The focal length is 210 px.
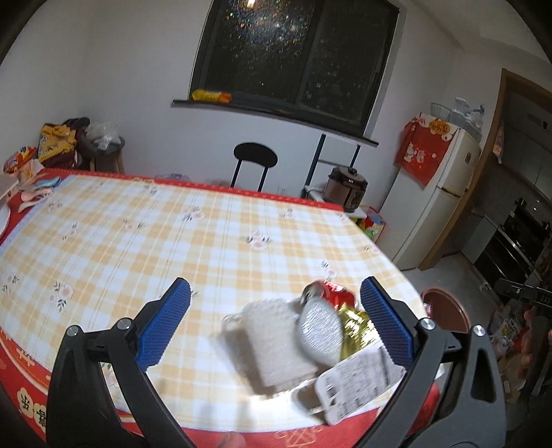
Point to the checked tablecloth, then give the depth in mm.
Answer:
(173, 234), 439 mm

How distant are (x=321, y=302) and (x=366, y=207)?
188.1cm

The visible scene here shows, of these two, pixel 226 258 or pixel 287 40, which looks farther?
pixel 287 40

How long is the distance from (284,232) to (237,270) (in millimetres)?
188

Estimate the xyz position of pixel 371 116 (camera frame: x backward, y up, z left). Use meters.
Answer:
(-1.529, 0.895, -0.813)

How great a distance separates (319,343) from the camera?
0.241 m

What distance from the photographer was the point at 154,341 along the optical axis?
66mm

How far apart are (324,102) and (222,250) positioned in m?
1.480

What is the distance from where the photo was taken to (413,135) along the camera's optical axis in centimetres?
143.1

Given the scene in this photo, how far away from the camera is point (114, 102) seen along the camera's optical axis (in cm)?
90.2

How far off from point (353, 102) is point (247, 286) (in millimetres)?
1714

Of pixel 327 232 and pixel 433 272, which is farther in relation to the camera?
pixel 433 272

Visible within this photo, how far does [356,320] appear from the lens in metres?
0.290

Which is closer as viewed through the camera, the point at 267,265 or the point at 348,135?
the point at 267,265

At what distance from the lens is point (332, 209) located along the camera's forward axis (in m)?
0.730

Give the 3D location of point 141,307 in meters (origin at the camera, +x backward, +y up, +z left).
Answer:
(-0.278, -0.143, 0.222)

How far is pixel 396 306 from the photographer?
78 mm

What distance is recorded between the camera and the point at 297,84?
1.298m
